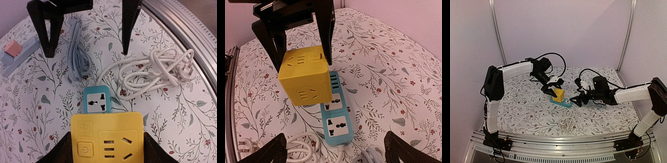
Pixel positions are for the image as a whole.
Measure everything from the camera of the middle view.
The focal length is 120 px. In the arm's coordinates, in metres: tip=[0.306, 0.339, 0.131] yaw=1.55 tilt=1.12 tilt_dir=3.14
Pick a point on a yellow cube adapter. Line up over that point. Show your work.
Yellow cube adapter: pixel (304, 78)
Spot straight below the gripper: (338, 150)
Gap right in the image ≈ -0.031 m
Gap up in the image ≈ 0.061 m
Image right, in the arm's axes = (cos(yaw), sin(yaw)) = (cos(1.55), sin(1.55)) = (0.021, 1.000)
Image up, in the arm's axes = (-sin(yaw), cos(yaw)) = (-1.000, 0.021)
Move = gap right × image right + gap up × image up = -0.031 × (0.021, 1.000) + 0.061 × (-1.000, 0.021) = (-0.062, -0.030) m
Target = tip + move = (0.306, 0.339) + (-0.062, -0.030) = (0.244, 0.309) m
Length of the move = √((-0.062)² + (-0.030)²) = 0.069 m
Lined up before moving (within 0.02 m)? 0.069 ≥ 0.02, so no
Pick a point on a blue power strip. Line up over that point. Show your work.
Blue power strip: pixel (335, 117)
Spot straight below the gripper: (338, 150)
Gap right in the image ≈ -0.003 m
Gap up in the image ≈ 0.058 m
Image right, in the arm's axes = (cos(yaw), sin(yaw)) = (cos(1.55), sin(1.55)) = (0.021, 1.000)
Image up, in the arm's axes = (-sin(yaw), cos(yaw)) = (-1.000, 0.021)
Move = gap right × image right + gap up × image up = -0.003 × (0.021, 1.000) + 0.058 × (-1.000, 0.021) = (-0.058, -0.002) m
Target = tip + move = (0.306, 0.339) + (-0.058, -0.002) = (0.248, 0.337) m
Length of the move = √((-0.058)² + (-0.002)²) = 0.058 m
Lined up before moving (within 0.02 m)? 0.058 ≥ 0.02, so no
